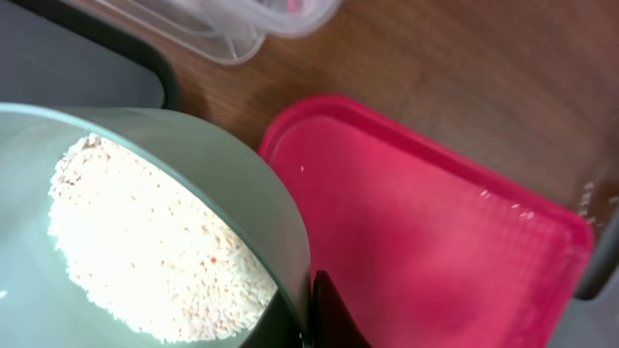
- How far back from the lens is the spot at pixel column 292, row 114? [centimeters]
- About 19.9cm.
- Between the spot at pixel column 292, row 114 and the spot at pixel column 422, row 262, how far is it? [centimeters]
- About 18.7cm.
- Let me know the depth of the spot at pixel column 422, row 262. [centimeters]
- About 28.7cm.
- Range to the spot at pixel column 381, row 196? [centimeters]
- About 25.5cm.
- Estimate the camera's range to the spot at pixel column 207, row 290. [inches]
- About 4.5in.
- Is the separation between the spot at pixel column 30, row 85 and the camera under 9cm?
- No.
